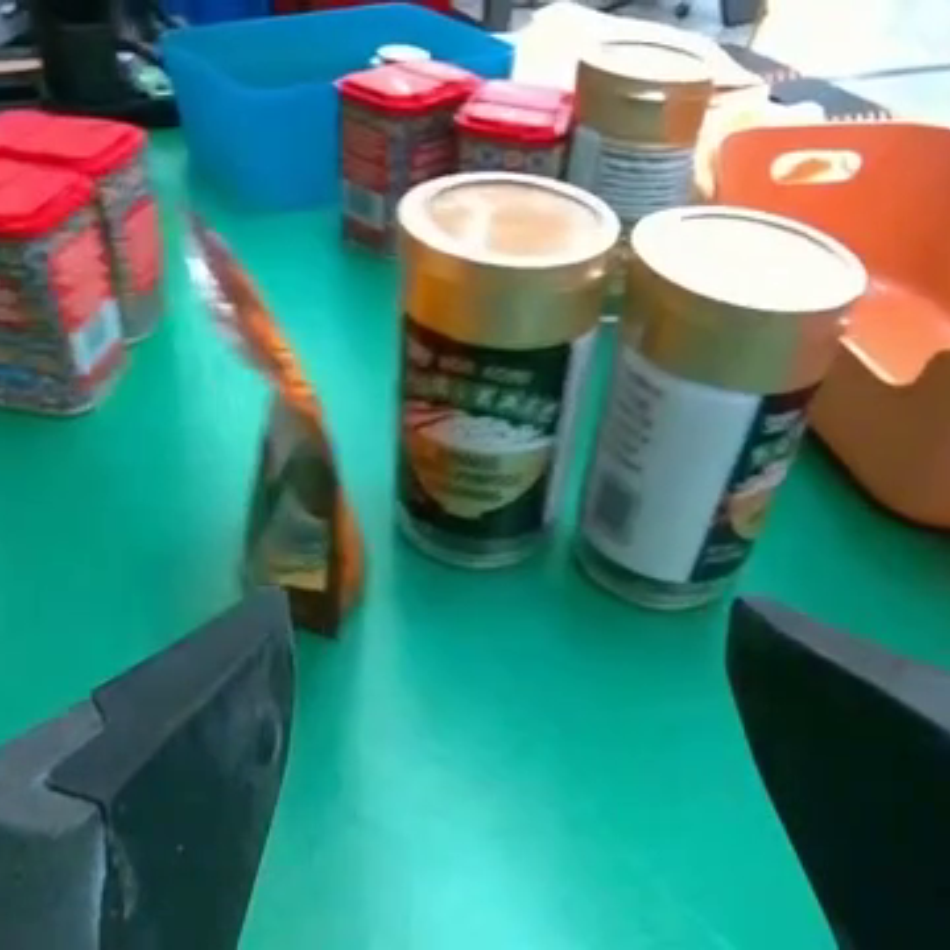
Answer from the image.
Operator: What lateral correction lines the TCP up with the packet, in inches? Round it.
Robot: 2in to the left.
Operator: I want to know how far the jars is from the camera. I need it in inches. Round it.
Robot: 9in.
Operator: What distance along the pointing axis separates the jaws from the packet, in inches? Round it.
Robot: 4in.
